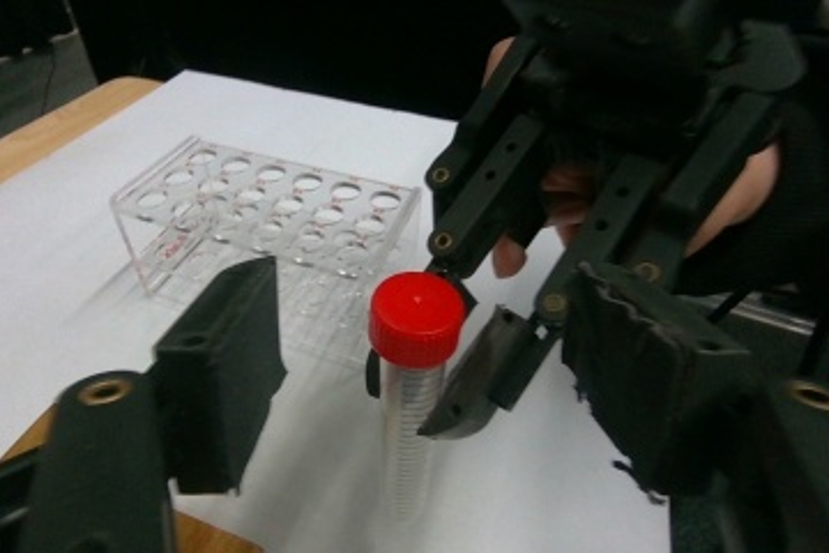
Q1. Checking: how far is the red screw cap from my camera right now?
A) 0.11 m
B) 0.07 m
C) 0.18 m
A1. A)

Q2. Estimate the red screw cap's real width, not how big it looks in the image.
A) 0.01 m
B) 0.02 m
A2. B)

